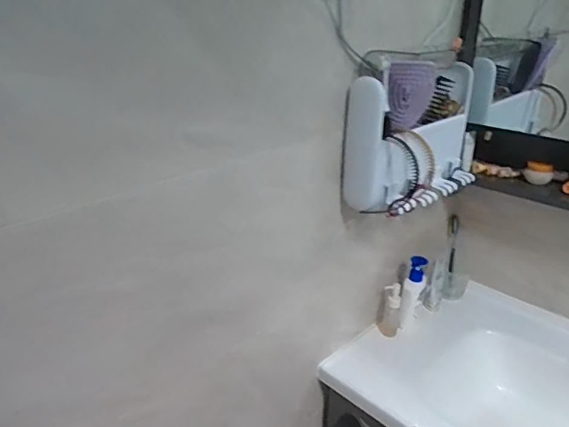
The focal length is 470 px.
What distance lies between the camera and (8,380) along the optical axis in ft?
1.640

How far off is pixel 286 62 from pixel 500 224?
0.775 metres

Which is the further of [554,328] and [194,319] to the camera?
[554,328]

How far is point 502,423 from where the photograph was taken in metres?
0.984

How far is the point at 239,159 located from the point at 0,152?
1.091 ft

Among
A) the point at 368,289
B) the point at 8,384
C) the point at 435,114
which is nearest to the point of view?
the point at 8,384

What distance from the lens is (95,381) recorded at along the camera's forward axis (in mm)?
576

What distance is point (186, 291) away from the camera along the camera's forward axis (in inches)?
25.20

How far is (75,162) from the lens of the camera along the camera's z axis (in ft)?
1.369

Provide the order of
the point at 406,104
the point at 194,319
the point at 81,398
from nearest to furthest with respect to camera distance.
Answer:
1. the point at 81,398
2. the point at 194,319
3. the point at 406,104

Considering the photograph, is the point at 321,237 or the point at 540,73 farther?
the point at 540,73

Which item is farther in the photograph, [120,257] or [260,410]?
[260,410]

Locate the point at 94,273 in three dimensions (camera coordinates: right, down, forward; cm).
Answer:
(-21.2, 6.6, 52.6)

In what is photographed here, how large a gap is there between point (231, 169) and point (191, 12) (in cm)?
19.7

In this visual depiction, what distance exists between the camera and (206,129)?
1.845ft

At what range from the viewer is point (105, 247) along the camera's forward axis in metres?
0.519

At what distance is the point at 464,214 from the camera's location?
1.190m

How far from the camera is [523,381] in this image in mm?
1000

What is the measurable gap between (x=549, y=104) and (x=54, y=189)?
3.792 ft

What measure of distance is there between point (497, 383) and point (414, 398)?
18.4cm

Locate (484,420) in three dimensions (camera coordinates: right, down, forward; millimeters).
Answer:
(421, 434, 993)

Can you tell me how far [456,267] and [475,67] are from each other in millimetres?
500

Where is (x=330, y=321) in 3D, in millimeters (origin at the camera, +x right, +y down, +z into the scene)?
(90, 211, 922)
